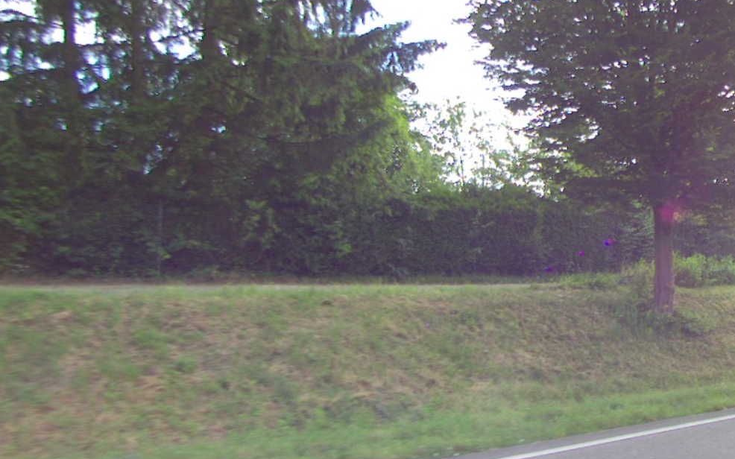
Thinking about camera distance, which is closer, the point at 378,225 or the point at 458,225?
the point at 378,225

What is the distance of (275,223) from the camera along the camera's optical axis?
686 inches

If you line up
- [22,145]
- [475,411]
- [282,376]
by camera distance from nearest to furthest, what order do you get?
[475,411] < [282,376] < [22,145]

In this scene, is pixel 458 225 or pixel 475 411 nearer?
pixel 475 411

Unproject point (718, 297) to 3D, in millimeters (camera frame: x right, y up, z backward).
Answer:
(9107, -1657, -18101)

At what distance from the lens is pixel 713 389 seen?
1099 cm

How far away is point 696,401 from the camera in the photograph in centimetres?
964

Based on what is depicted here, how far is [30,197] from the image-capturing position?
15066 millimetres

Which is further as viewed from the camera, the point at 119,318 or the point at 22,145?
the point at 22,145

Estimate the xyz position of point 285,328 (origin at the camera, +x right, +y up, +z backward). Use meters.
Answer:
(-1.16, -1.40, -11.08)

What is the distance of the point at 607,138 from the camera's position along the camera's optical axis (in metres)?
14.7

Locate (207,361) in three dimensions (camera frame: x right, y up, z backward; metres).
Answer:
(-2.04, -1.66, -9.93)

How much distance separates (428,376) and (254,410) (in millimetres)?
3065

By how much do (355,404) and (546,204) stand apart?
14.9 m

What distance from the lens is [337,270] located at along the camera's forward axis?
18.7m

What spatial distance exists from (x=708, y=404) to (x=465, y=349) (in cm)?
399

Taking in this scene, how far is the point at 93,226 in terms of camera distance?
15727 millimetres

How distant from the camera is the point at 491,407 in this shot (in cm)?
1012

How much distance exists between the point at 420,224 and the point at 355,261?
7.44ft

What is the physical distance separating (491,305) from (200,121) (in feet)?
28.3

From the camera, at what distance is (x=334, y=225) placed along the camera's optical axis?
59.3 ft

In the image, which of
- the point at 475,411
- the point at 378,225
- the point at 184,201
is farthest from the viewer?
the point at 378,225

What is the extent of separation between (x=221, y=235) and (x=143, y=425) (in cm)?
943
